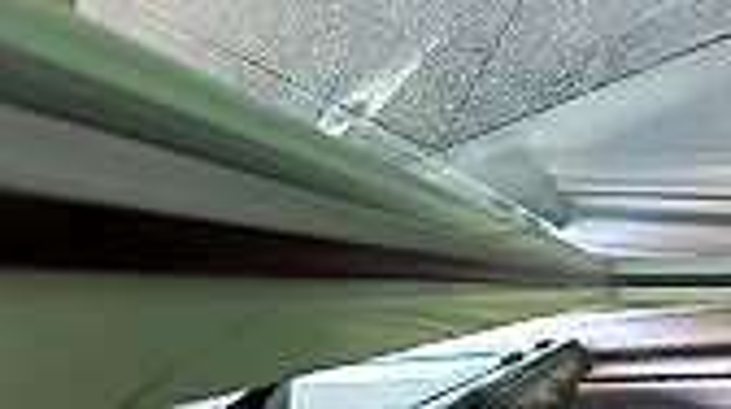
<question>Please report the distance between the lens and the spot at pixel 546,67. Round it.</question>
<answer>~90 cm.</answer>
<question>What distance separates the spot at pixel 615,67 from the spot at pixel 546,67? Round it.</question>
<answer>~14 cm.</answer>
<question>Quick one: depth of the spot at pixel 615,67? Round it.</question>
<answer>~83 cm.</answer>
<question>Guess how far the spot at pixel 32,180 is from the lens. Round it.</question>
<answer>~9 cm.</answer>
